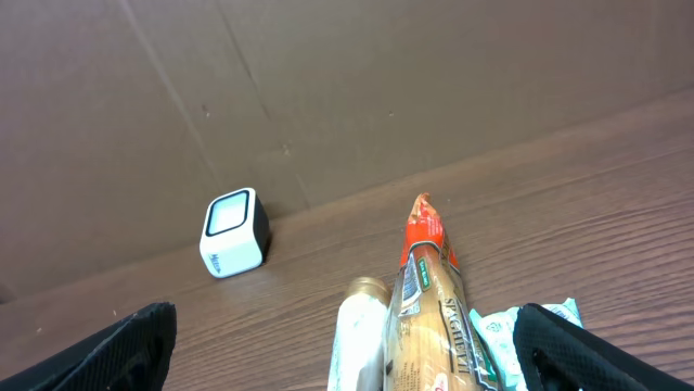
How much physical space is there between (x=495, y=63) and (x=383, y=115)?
0.625ft

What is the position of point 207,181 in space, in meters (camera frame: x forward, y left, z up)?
(0.673, 0.261, 0.023)

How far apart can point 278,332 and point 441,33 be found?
0.480 metres

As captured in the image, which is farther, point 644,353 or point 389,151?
point 389,151

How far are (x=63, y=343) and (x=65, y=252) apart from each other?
318 mm

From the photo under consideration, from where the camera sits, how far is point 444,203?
0.507 meters

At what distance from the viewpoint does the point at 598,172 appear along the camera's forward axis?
44.0 centimetres

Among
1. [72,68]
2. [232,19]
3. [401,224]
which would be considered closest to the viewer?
[401,224]

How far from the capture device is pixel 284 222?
649mm

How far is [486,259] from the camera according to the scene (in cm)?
37.6

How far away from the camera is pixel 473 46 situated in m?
0.539

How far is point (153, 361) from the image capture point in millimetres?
85

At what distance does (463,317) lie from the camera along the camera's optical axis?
25.9 cm

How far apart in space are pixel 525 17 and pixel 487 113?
14.6 centimetres

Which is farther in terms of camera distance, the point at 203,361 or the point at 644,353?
the point at 203,361

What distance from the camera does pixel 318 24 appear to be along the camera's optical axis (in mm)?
541

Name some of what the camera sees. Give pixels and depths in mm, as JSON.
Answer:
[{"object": "cardboard wall", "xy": [324, 88], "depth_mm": 584}, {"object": "tube", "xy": [356, 337], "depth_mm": 281}]

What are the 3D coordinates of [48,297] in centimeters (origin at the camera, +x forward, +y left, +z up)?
(74.4, 63.2, -22.0)
